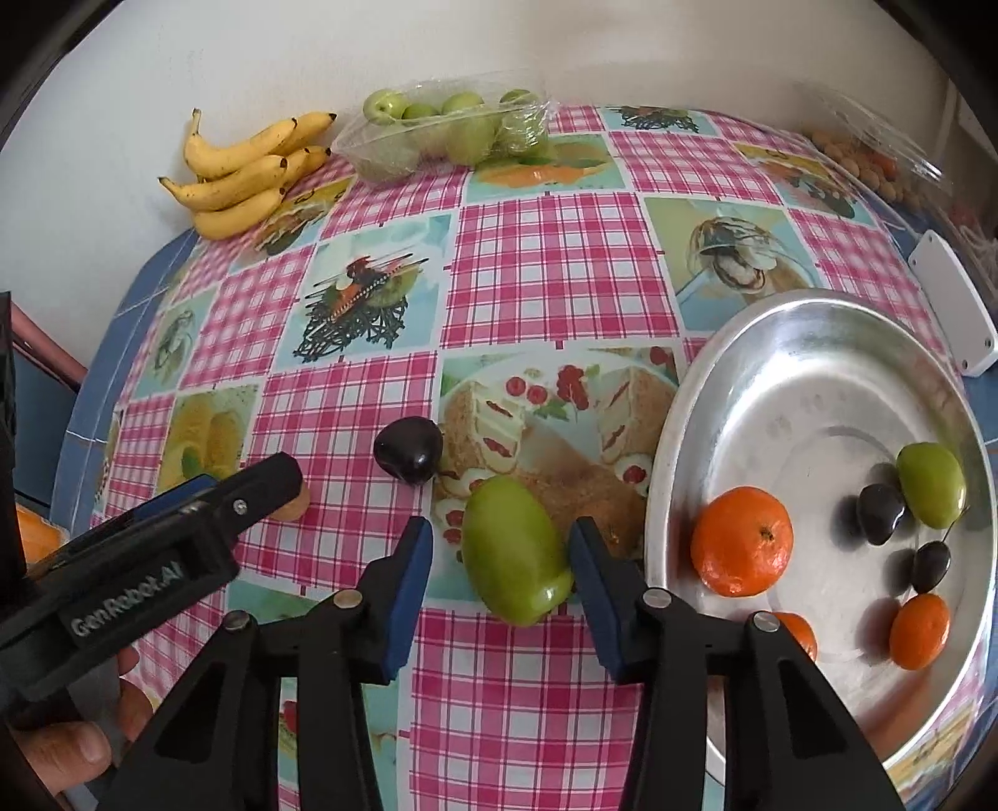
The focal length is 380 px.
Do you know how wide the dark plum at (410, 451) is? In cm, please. 3.0 centimetres
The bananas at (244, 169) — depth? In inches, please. 10.8 inches
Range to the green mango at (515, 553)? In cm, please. 11.8 centimetres
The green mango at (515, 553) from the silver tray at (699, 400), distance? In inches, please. 3.4 inches
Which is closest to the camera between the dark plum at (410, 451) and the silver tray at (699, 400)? the silver tray
